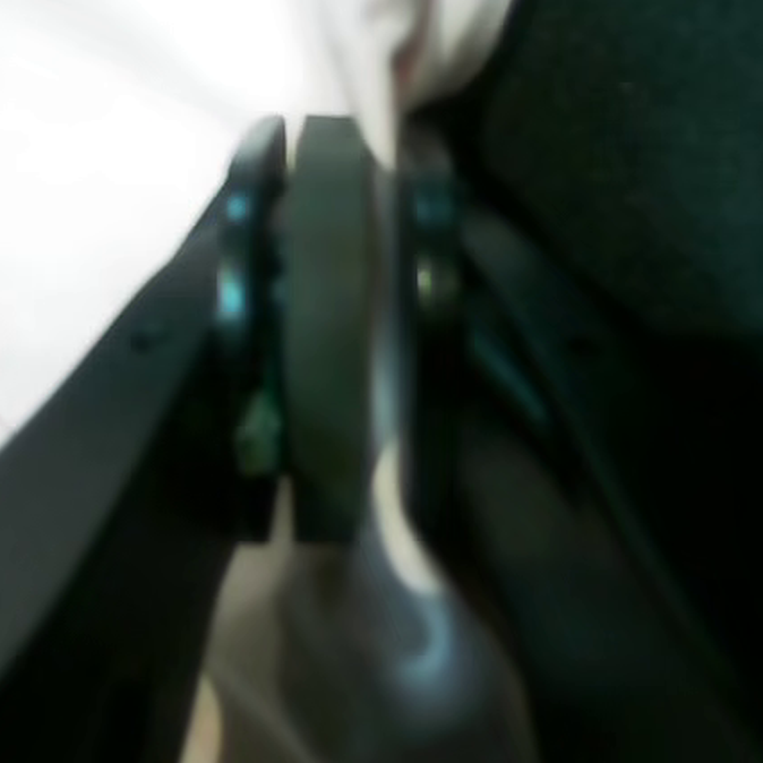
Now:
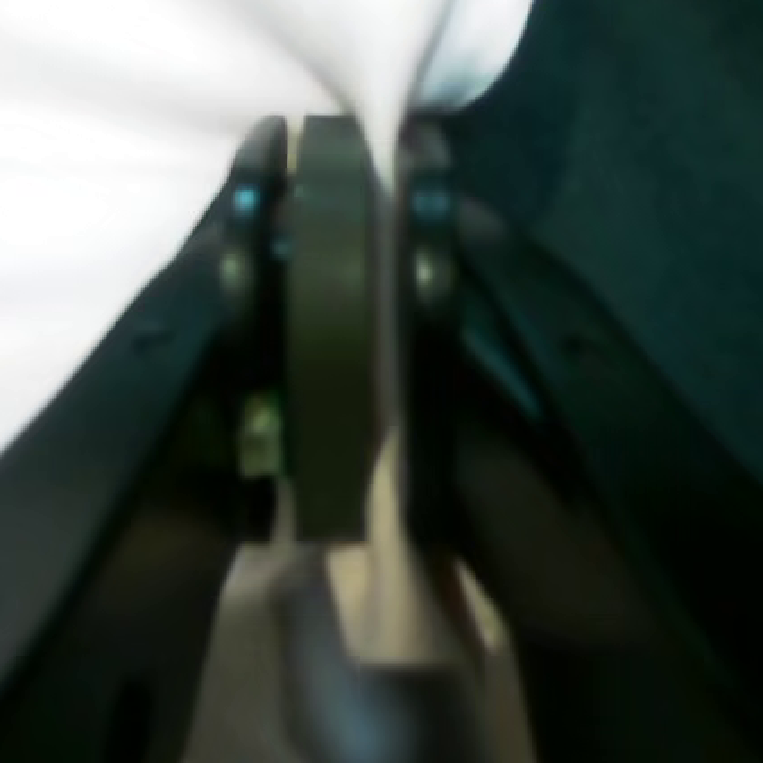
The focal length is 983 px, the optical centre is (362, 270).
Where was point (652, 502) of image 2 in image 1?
on the gripper
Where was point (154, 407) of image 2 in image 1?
on the gripper
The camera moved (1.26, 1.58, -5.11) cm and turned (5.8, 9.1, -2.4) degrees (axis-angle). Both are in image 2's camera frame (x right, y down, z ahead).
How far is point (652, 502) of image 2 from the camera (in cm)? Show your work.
Same point in image 1: it moves with the camera, so can't triangulate
Depth by eye: about 6.5 cm
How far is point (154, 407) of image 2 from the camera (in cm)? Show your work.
Same point in image 1: it moves with the camera, so can't triangulate
Depth by eye: about 7.8 cm
